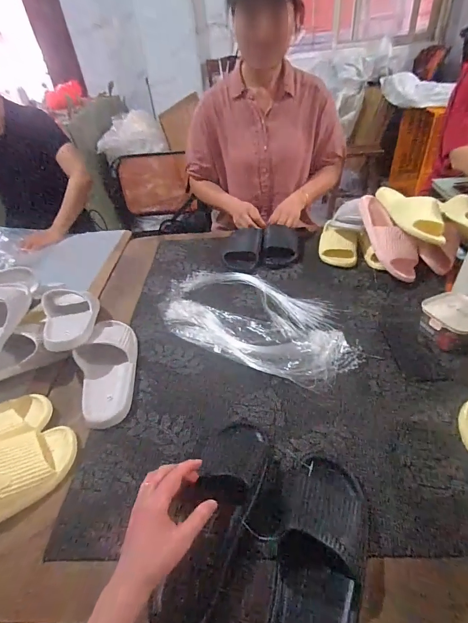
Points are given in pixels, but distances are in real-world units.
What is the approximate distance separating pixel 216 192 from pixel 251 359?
65.8 cm

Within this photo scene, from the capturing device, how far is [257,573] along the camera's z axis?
411mm

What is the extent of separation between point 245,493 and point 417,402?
1.153ft

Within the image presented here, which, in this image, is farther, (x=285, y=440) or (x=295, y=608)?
(x=285, y=440)

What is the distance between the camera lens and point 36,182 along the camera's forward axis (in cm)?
145.3

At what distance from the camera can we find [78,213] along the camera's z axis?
1247 mm

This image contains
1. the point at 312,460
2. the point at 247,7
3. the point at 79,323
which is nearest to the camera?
the point at 312,460

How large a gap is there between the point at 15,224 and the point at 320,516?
1.61 metres

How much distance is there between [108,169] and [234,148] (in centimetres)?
174.0

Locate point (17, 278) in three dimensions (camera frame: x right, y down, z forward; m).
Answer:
(-0.529, -0.081, 0.829)

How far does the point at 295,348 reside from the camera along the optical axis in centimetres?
67.6

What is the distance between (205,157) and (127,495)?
0.98 m

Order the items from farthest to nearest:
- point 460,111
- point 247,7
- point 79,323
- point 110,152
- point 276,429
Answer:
point 110,152 → point 460,111 → point 247,7 → point 79,323 → point 276,429

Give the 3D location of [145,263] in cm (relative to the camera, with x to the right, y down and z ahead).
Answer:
(-28.4, -15.5, 108.9)

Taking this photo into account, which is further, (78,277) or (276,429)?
(78,277)

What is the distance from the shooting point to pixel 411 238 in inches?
32.70

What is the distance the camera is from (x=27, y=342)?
2.267 ft

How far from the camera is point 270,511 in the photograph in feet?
1.49

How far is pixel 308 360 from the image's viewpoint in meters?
0.67

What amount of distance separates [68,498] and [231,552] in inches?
10.40

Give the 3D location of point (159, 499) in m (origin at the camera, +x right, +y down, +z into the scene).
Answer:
(-0.089, 0.223, 0.402)

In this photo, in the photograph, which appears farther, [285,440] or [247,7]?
[247,7]

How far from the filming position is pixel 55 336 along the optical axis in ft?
2.13
